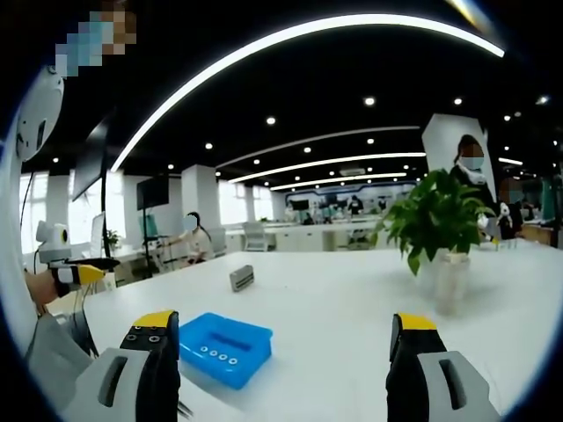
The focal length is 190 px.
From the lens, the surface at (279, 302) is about 50.0 centimetres away.
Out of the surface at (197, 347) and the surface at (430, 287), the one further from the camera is the surface at (430, 287).
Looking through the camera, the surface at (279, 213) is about 543.0 centimetres away.
